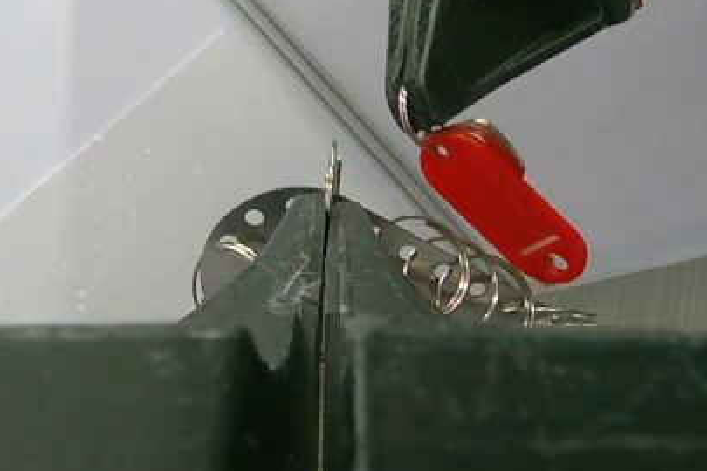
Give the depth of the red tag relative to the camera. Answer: Approx. 16.5 cm.
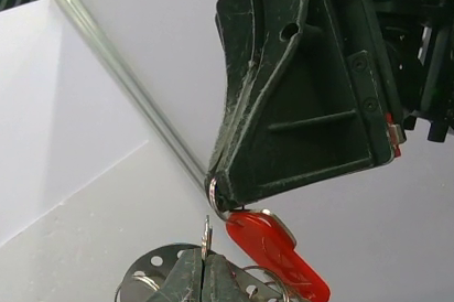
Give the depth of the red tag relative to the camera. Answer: Approx. 15.2 cm.
